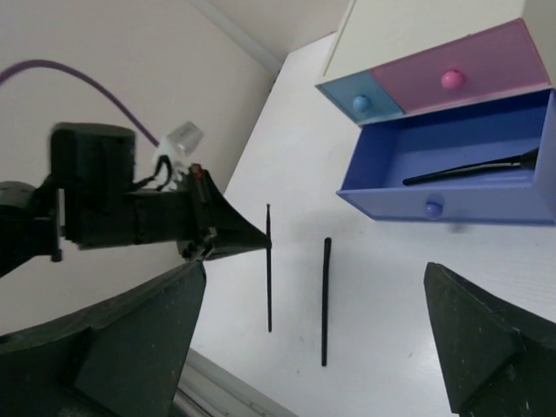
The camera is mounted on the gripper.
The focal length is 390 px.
Looking down the gripper's axis, the fingertips are behind the blue drawer located at (395, 150) by 33.4 centimetres.
Looking down the gripper's axis, the fingertips are behind the pink drawer located at (494, 63) by 23.0 centimetres.
Looking down the gripper's axis, the fingertips are behind the round knob located at (452, 80) by 24.3 centimetres.
The pink drawer located at (494, 63) is positioned to the gripper's right.
Measured left/right from the fingertips, the round knob located at (452, 80) sits 11.7 centimetres to the right.
